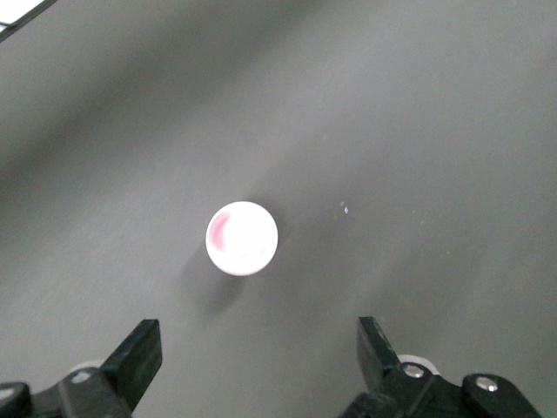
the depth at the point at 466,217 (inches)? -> 20.8
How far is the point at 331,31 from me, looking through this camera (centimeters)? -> 48.3
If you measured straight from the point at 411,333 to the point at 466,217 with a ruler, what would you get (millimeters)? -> 201
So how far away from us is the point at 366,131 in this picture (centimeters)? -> 48.9
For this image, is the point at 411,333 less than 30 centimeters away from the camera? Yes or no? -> no
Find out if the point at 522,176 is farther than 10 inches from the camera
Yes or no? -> yes
